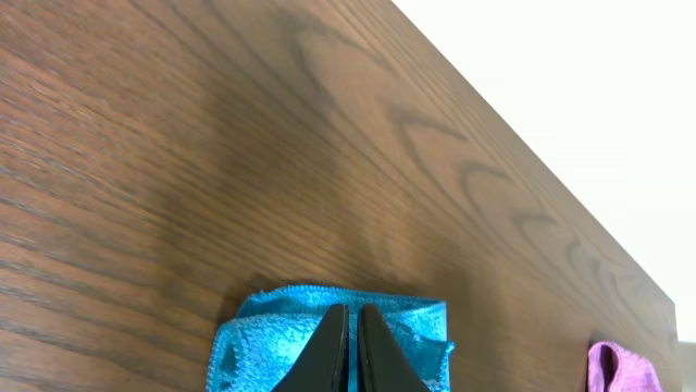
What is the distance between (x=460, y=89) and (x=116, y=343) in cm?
34.0

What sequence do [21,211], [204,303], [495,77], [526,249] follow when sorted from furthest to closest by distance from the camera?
1. [526,249]
2. [495,77]
3. [204,303]
4. [21,211]

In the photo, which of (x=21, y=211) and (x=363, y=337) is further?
(x=21, y=211)

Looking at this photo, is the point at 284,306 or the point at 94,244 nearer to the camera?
the point at 94,244

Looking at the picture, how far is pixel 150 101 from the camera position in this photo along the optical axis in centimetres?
17.7

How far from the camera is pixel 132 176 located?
16.7cm

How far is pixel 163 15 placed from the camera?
18.6cm

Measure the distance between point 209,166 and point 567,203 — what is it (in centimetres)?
47.6

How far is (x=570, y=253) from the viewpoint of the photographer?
18.45 inches

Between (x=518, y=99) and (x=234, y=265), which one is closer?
(x=234, y=265)

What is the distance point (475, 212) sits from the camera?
1.125ft

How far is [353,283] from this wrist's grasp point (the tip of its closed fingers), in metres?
0.148

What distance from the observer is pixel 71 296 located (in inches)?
5.82

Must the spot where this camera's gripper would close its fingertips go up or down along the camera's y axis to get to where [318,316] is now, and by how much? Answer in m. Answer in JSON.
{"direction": "down", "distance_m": 0.033}

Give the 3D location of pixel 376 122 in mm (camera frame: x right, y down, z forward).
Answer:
(20, -57, 274)

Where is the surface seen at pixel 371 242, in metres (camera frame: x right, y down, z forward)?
(0.015, 0.033, 0.255)

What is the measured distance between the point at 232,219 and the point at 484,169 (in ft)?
0.874

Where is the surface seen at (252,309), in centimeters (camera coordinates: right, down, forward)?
(-5.3, 6.1, 19.0)

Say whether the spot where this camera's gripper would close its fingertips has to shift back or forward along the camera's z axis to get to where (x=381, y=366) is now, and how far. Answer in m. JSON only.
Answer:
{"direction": "back", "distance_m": 0.034}

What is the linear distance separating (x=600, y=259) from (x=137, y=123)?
624 millimetres

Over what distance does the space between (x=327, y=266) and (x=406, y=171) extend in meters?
0.106

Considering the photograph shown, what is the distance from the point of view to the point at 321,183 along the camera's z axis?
23.5 centimetres

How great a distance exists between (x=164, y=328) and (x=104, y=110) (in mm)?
107

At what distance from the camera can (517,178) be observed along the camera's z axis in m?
0.404

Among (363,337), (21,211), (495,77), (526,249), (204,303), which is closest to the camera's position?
(363,337)

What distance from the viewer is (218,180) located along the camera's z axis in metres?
0.193

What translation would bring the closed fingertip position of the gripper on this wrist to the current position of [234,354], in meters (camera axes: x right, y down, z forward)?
(-0.056, 0.043, 0.076)
